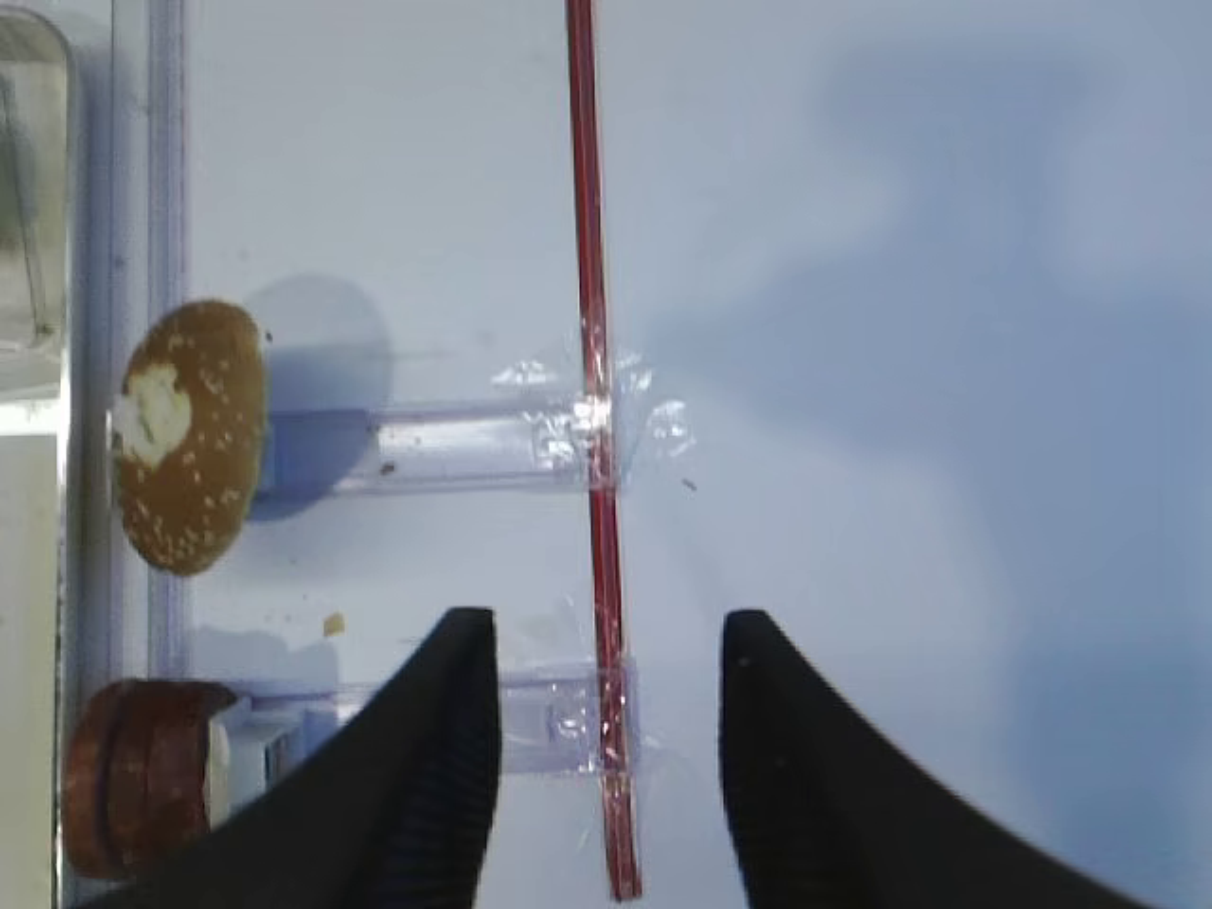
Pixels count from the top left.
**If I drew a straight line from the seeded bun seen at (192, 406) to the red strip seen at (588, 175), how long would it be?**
approx 17.6 cm

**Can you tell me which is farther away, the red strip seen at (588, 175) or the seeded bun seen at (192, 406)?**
The red strip sits farther back.

